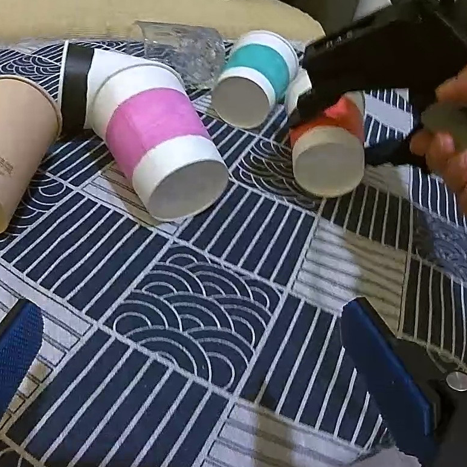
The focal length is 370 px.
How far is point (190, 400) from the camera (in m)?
0.15
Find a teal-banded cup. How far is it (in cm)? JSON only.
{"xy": [257, 74], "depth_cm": 30.5}
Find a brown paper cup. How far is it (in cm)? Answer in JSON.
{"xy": [12, 122], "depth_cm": 20.1}
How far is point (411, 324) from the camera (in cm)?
19.2
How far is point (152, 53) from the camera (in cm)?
31.8
